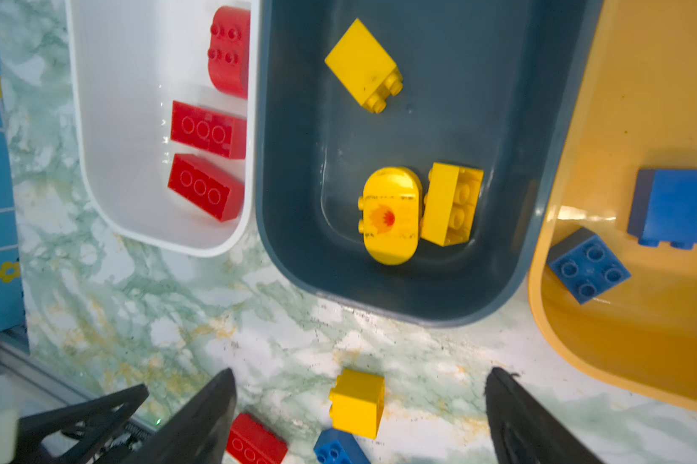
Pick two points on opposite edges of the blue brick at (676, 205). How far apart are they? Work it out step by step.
Physical span ≈ 4.3 cm
Opposite edges: (674, 247), (679, 170)
Span in pixels = √((679 - 674)² + (247 - 170)²) = 77 px
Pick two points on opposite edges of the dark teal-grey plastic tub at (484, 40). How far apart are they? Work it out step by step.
Physical span ≈ 16.4 cm
Opposite edges: (257, 151), (561, 151)
Span in pixels = 561 - 257 = 304 px
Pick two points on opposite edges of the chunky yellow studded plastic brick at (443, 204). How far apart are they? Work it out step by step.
Physical span ≈ 3.7 cm
Opposite edges: (424, 200), (475, 211)
Span in pixels = √((475 - 424)² + (211 - 200)²) = 52 px
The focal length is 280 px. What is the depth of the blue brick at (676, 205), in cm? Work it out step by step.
Depth = focal length × physical span / span in pixels = 280 × 4.3 / 77 = 15.6 cm
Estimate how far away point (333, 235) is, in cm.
24.0
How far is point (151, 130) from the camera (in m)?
0.272
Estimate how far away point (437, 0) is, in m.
0.191
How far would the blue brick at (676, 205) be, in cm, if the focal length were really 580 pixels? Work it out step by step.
Depth = focal length × physical span / span in pixels = 580 × 4.3 / 77 = 32.4 cm
